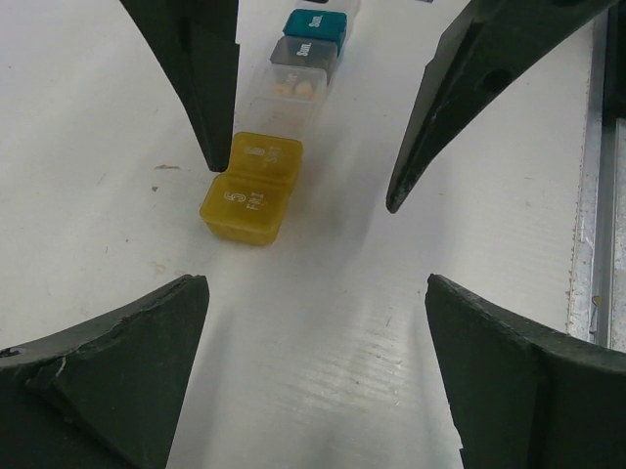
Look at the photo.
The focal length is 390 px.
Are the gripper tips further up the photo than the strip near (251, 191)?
no
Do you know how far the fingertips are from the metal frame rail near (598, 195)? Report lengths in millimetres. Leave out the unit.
172
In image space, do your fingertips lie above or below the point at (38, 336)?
above
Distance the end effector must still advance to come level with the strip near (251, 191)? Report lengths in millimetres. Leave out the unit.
61
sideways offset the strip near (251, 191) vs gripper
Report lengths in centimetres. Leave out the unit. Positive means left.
3.2
